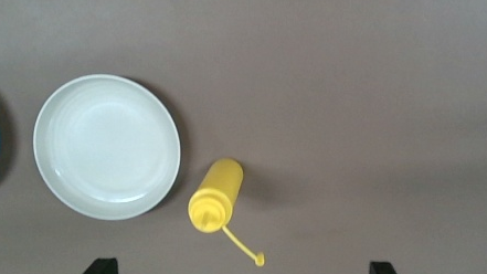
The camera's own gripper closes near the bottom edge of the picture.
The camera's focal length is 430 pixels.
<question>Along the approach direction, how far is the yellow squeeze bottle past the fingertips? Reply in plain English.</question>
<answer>27.9 centimeters.</answer>
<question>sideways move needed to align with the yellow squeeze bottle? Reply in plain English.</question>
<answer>5.2 centimeters left, approximately.</answer>
